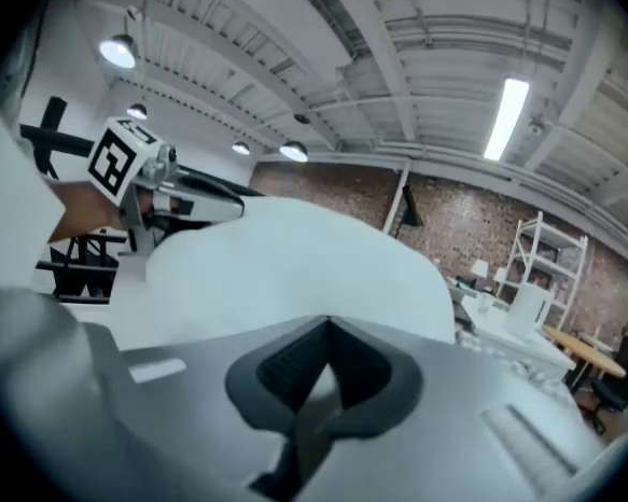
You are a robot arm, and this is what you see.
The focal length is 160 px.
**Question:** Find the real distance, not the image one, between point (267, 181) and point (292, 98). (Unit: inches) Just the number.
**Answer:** 136.3

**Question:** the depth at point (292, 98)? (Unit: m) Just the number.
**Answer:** 2.198

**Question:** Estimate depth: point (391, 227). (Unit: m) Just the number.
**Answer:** 2.719

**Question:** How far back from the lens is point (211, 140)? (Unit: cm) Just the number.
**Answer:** 435.3

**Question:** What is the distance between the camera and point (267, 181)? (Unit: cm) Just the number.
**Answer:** 542.4

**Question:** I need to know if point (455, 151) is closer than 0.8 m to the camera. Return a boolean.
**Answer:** false

